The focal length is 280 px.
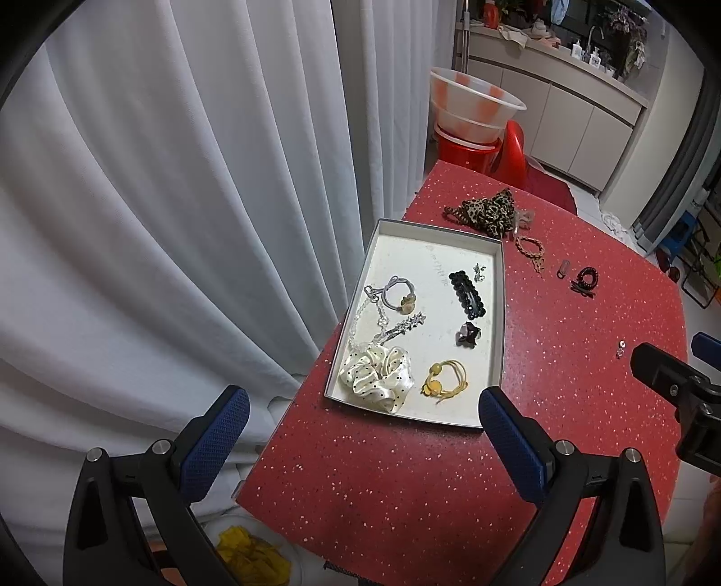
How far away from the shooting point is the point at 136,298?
11.19 inches

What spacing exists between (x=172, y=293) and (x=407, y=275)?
34.1 cm

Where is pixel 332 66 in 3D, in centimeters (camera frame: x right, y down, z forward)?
(-5.3, -40.4, 34.0)

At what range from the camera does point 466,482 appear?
0.279 metres

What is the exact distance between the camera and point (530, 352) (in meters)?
0.352

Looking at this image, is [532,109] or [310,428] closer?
[310,428]

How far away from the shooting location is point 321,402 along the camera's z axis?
13.53 inches

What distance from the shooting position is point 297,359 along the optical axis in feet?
2.400

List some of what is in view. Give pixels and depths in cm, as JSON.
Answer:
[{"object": "polka-dot white scrunchie", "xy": [376, 377], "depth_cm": 31.1}]

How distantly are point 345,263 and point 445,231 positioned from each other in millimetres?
376

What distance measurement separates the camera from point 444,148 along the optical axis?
1141 mm

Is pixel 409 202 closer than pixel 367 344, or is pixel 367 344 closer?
pixel 367 344

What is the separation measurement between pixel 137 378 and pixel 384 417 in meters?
0.339

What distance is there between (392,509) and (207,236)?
427mm

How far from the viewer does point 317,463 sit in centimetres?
30.5

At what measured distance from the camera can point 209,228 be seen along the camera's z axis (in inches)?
12.70

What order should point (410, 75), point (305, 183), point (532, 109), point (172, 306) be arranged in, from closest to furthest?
point (172, 306) < point (305, 183) < point (410, 75) < point (532, 109)

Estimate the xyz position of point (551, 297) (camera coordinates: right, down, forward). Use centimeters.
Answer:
(31.5, -1.5, 39.1)
